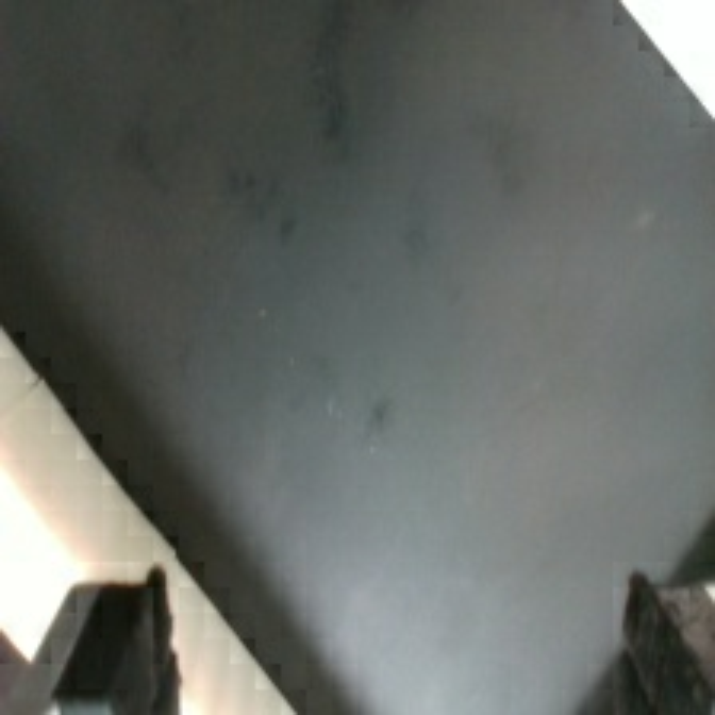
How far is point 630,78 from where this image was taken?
15.1 cm

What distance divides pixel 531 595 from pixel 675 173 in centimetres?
9.1

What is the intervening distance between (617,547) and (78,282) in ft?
0.60

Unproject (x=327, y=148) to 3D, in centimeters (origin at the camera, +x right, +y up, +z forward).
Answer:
(-1.0, 3.3, 14.7)

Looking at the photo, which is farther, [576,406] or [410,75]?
[576,406]

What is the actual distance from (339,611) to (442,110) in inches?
3.91

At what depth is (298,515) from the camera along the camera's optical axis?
0.548ft

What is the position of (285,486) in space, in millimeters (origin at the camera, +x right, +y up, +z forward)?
(-25, -25, 165)

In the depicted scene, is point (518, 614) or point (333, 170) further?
point (518, 614)

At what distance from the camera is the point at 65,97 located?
0.460 feet

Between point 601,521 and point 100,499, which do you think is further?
point 601,521

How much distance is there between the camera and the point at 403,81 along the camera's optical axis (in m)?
0.15

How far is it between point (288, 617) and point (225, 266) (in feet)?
0.23

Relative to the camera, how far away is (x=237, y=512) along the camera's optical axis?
165mm

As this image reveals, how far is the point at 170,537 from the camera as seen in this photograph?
165 millimetres

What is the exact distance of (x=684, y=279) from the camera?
0.536 ft

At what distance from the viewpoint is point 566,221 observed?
15.7cm

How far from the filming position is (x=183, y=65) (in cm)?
14.1

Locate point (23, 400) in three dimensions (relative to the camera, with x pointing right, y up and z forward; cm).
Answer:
(-9.9, -0.8, 14.8)

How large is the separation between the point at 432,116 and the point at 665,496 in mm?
112

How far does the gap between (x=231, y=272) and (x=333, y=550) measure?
0.06 m
